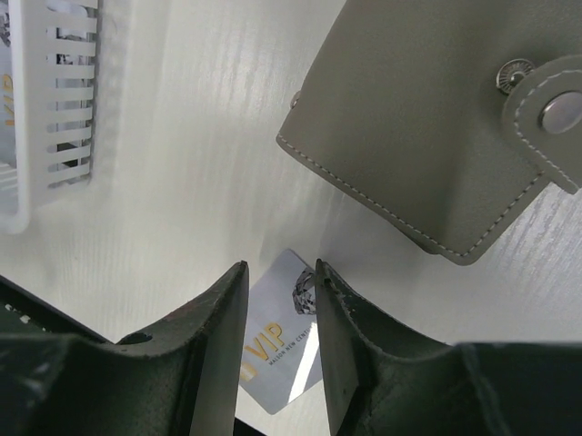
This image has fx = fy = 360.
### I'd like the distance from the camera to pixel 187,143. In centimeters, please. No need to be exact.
Maybe 16 cm.

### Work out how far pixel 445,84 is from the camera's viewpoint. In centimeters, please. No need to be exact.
I'd say 10 cm.

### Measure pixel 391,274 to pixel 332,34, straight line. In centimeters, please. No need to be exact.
Close to 9 cm.

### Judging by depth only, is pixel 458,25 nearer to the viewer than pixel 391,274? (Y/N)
Y

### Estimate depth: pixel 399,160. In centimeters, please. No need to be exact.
Its depth is about 11 cm.

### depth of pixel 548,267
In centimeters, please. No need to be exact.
Estimated at 12 cm.

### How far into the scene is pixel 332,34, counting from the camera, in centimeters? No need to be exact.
Somewhere near 11 cm.

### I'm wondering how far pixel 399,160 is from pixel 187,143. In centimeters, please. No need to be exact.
Somewhere around 9 cm.

